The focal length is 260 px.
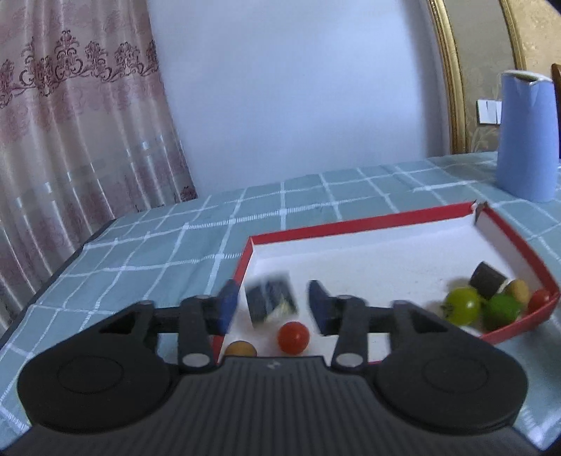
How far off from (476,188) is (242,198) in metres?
0.476

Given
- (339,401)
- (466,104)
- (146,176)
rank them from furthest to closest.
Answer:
(146,176), (466,104), (339,401)

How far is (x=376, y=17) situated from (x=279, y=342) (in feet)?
3.575

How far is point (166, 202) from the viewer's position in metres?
1.211

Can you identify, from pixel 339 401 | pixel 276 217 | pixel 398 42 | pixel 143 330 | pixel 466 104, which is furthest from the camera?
pixel 398 42

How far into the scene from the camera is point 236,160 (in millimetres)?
1171

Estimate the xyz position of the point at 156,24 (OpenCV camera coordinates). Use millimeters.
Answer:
(-577, -975, 920)

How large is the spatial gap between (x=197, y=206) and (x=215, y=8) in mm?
947

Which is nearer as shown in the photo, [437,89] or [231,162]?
[437,89]

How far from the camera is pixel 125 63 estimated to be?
874 mm

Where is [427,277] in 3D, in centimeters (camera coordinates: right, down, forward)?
(16.0, 5.8, 23.4)

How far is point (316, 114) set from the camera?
0.981m

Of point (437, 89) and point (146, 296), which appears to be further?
point (437, 89)

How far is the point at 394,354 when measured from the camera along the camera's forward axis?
0.059 m

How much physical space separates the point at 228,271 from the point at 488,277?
0.962ft

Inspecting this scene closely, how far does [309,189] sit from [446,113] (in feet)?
2.327

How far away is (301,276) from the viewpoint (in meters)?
0.284

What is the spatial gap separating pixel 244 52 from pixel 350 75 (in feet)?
1.456

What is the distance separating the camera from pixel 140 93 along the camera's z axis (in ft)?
3.295

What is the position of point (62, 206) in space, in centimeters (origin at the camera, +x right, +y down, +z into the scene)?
(-73.0, -5.3, 68.4)

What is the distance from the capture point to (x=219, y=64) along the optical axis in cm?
97.2

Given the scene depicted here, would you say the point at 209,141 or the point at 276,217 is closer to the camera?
the point at 276,217

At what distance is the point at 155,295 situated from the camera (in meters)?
0.304
